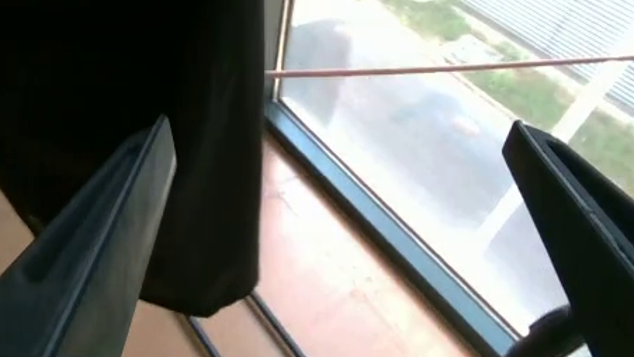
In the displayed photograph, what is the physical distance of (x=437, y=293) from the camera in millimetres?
1193

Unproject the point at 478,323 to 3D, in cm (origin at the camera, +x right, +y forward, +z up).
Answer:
(40.7, 116.0, -36.6)

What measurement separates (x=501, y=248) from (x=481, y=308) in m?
0.167

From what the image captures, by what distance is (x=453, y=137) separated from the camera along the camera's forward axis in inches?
45.72

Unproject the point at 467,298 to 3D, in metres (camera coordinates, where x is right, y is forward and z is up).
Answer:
(0.394, 1.205, -0.314)

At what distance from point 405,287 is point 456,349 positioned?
19.0 cm

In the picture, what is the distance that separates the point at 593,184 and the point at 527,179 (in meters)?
0.020

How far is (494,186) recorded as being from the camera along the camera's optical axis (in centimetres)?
114.4

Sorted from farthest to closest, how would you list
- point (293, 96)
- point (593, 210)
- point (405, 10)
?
point (293, 96) → point (405, 10) → point (593, 210)

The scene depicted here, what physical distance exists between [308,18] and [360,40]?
0.687 ft

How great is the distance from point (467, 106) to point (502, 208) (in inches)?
11.10

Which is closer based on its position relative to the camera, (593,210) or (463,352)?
(593,210)

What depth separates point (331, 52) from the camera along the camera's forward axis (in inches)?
53.22

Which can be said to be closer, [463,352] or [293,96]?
[463,352]

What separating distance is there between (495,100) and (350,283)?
1.904 feet

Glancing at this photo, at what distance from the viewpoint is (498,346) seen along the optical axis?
113.2 cm

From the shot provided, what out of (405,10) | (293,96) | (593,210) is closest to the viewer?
(593,210)

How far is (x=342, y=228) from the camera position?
4.304 feet

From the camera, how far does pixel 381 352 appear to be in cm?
110.5

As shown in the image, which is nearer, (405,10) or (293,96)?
(405,10)

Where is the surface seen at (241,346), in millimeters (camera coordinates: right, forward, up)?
(-177, 1066, -392)

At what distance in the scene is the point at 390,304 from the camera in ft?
3.892

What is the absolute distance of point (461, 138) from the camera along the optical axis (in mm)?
1145
